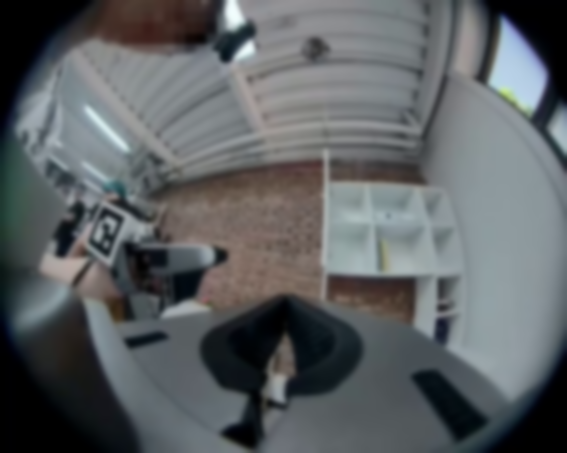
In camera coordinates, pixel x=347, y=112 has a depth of 126 cm.
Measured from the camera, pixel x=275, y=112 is 143 cm away.
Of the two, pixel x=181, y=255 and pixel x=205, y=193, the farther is pixel x=205, y=193.
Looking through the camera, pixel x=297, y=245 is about 124 cm away.
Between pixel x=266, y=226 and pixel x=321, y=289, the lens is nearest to pixel x=321, y=289.
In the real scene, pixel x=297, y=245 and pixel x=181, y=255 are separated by 115 cm, point to point.
